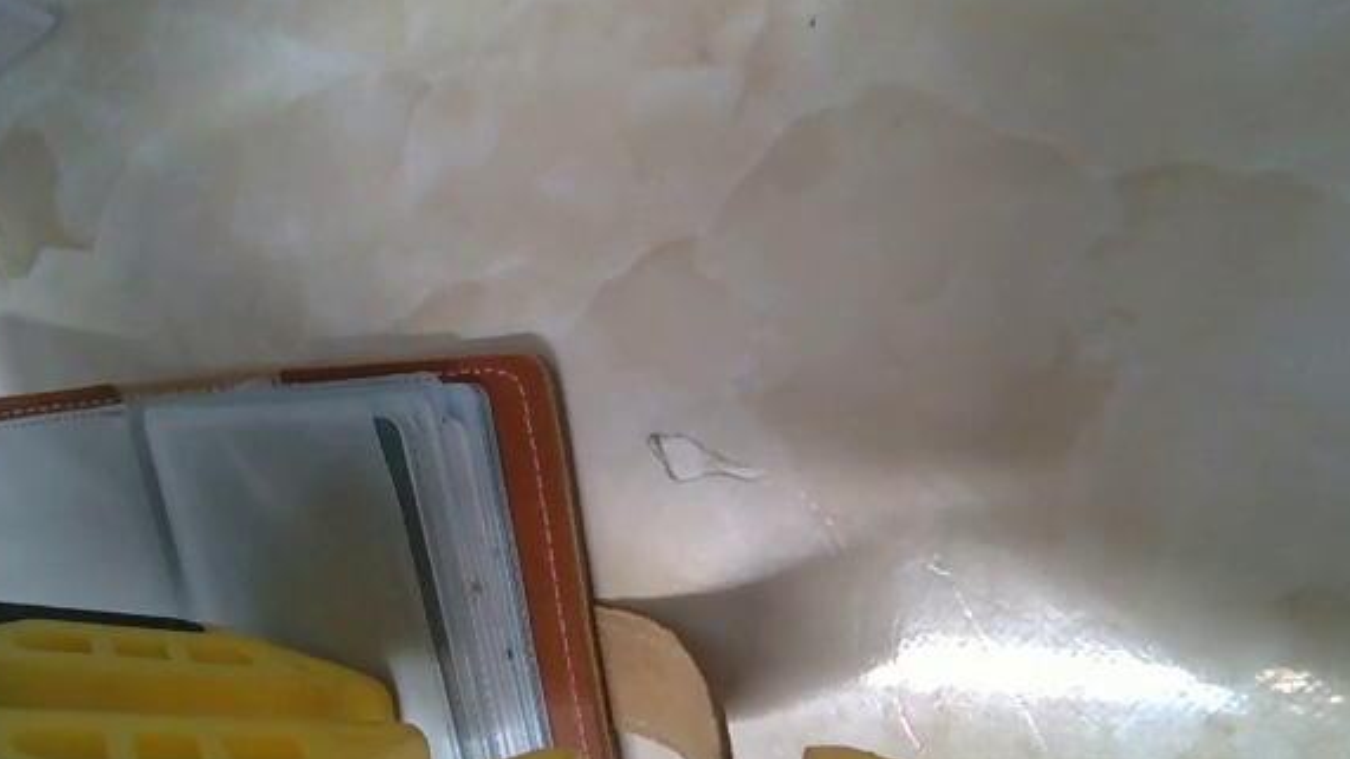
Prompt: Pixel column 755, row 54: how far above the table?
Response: ~0 cm

